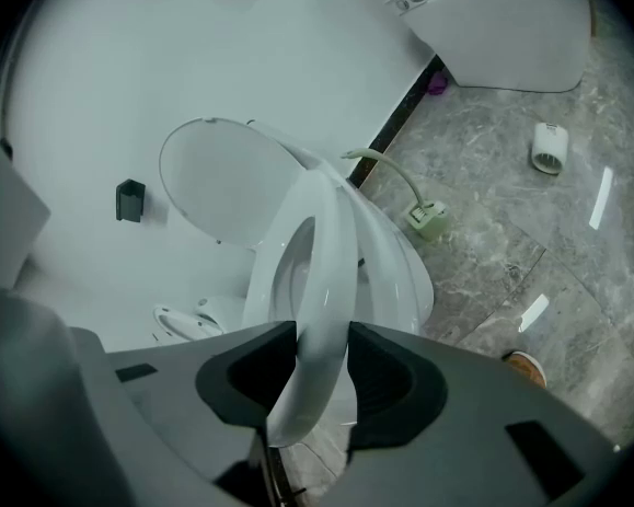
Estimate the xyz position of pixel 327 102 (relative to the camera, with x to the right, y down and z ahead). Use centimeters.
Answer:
(4.2, -63.7, 54.0)

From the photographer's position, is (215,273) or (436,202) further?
(215,273)

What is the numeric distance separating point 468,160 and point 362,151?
0.46 metres

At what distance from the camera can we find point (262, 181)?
0.41 meters

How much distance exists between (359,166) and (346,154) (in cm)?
59.6

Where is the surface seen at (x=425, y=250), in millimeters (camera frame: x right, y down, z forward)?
(356, -7, 484)

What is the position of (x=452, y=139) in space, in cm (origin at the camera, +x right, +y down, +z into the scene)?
(51.9, -42.8, 43.4)

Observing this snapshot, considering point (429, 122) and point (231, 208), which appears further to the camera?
point (429, 122)

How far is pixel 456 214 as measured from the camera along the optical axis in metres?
0.41

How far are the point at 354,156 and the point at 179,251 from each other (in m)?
1.01

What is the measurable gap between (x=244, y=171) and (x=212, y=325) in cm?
67.0

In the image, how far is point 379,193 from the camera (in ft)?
2.34

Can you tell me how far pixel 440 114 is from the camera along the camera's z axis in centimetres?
47.8

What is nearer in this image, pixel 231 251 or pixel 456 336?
pixel 456 336

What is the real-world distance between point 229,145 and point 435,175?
0.68 meters

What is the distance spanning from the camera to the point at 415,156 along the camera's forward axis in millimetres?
577

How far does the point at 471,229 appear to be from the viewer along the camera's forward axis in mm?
371

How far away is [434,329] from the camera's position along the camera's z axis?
0.41 m

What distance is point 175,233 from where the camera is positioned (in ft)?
2.36

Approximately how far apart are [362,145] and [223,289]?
1.22 meters

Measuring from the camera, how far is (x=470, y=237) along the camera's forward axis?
37.1 centimetres

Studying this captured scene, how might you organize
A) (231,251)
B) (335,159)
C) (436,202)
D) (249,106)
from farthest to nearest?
(231,251) > (335,159) > (249,106) > (436,202)

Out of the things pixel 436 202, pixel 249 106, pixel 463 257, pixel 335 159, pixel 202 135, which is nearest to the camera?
pixel 202 135
